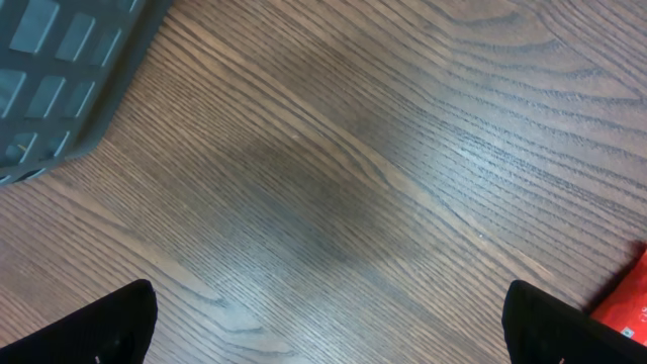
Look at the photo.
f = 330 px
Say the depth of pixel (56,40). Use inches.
Roughly 6.4 in.
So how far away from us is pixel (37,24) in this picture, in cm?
Roughly 14.9 cm.
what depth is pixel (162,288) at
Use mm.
Roughly 269 mm.
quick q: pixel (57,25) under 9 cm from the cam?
No.
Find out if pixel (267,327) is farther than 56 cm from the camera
No.
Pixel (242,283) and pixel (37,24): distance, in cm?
Roughly 19.8 cm.
